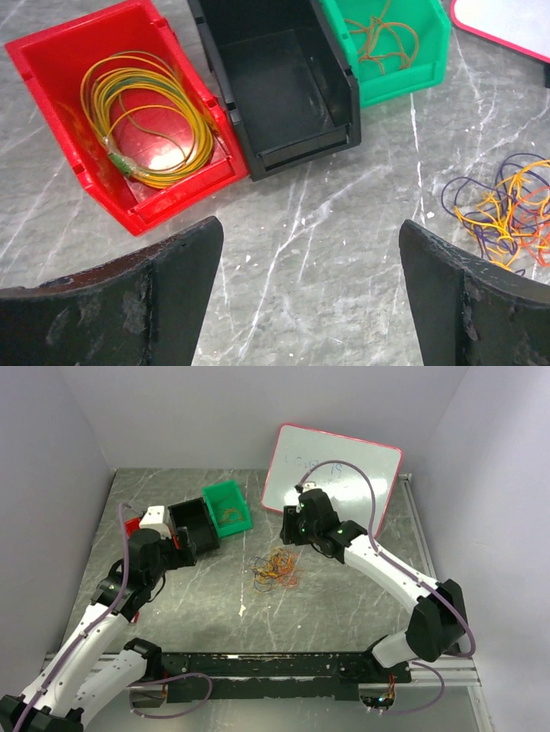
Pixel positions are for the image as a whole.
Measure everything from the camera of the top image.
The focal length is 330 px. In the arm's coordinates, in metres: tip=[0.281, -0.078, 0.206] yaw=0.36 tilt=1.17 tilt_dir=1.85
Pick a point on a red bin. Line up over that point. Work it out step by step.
Red bin: at (46, 61)
Spot straight below the gripper: (282, 253)
Error right in the image ≈ -0.212 m
Error up in the image ≈ 0.152 m
Image right, in the arm's axes = (cos(yaw), sin(yaw)) = (cos(0.36), sin(0.36)) = (0.936, 0.352)
Image up, in the arm's axes = (-sin(yaw), cos(yaw)) = (-0.352, 0.936)
Move = error right × image right + error up × image up = -0.212 × (0.936, 0.352) + 0.152 × (-0.352, 0.936) = (-0.252, 0.068) m
Goal = tip + move = (0.281, -0.078) + (-0.252, 0.068) = (0.029, -0.010) m
Length of the move = √((-0.252)² + 0.068²) = 0.261 m
Lined up before the move (within 0.02 m)? 0.261 ≥ 0.02, so no
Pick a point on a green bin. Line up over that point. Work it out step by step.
Green bin: at (398, 76)
Spot straight below the gripper: (282, 253)
Error right in the image ≈ 0.114 m
Error up in the image ≈ 0.187 m
Image right, in the arm's axes = (cos(yaw), sin(yaw)) = (cos(0.36), sin(0.36)) = (0.936, 0.352)
Image up, in the arm's axes = (-sin(yaw), cos(yaw)) = (-0.352, 0.936)
Move = error right × image right + error up × image up = 0.114 × (0.936, 0.352) + 0.187 × (-0.352, 0.936) = (0.041, 0.215) m
Goal = tip + move = (0.281, -0.078) + (0.041, 0.215) = (0.322, 0.137) m
Length of the move = √(0.041² + 0.215²) = 0.219 m
Lined up before the move (within 0.02 m)? 0.219 ≥ 0.02, so no
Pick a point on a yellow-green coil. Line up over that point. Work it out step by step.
Yellow-green coil: at (149, 114)
Spot straight below the gripper: (282, 253)
Error right in the image ≈ -0.145 m
Error up in the image ≈ 0.139 m
Image right, in the arm's axes = (cos(yaw), sin(yaw)) = (cos(0.36), sin(0.36)) = (0.936, 0.352)
Image up, in the arm's axes = (-sin(yaw), cos(yaw)) = (-0.352, 0.936)
Move = error right × image right + error up × image up = -0.145 × (0.936, 0.352) + 0.139 × (-0.352, 0.936) = (-0.185, 0.079) m
Goal = tip + move = (0.281, -0.078) + (-0.185, 0.079) = (0.096, 0.001) m
Length of the move = √((-0.185)² + 0.079²) = 0.201 m
Lined up before the move (within 0.02 m)? 0.201 ≥ 0.02, so no
